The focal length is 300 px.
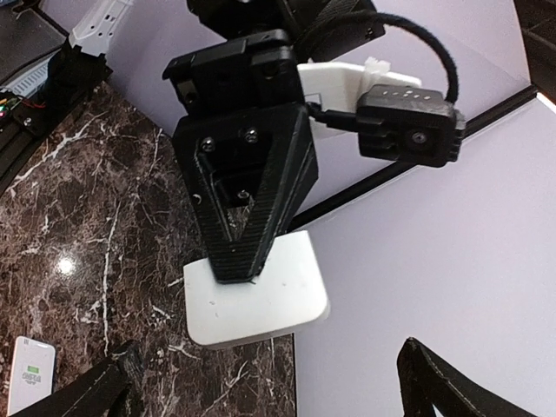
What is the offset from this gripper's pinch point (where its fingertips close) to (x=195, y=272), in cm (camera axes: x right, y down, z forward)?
(-3.1, -2.6, 2.4)

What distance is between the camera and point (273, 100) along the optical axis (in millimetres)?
129

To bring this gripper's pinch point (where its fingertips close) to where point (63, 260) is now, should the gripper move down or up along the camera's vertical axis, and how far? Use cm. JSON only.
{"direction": "down", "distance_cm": 2.2}

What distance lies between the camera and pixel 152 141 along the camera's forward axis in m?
0.636

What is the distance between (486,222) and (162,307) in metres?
0.729

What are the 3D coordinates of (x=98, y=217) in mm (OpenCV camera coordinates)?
(-286, 14, 441)

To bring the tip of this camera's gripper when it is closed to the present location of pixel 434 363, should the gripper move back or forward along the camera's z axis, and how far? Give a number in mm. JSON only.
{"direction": "back", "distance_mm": 22}

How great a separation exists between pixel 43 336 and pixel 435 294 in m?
0.738

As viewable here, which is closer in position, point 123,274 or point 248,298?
point 248,298

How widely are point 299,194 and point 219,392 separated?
1.591 ft

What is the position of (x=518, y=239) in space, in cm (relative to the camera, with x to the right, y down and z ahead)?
(56.2, 6.8, 50.9)

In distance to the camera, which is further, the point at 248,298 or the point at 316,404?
the point at 316,404

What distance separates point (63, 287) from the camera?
34.2cm

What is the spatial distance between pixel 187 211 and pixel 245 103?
530 millimetres

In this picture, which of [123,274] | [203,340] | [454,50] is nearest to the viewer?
[203,340]

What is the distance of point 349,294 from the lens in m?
0.738

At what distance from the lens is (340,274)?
2.600 ft

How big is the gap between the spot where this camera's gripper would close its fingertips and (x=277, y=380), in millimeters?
608

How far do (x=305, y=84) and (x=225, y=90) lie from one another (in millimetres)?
44

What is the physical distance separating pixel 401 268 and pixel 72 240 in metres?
0.705

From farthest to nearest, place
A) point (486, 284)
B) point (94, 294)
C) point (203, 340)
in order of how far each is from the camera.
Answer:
point (486, 284) → point (94, 294) → point (203, 340)

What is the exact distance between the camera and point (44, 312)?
0.301m

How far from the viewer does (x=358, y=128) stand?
0.446ft

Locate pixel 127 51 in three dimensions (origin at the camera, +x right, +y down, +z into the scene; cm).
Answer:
(-33.5, -37.0, 57.8)

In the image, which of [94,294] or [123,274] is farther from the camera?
[123,274]

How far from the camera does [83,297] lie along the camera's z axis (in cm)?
36.0

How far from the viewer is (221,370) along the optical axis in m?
0.497
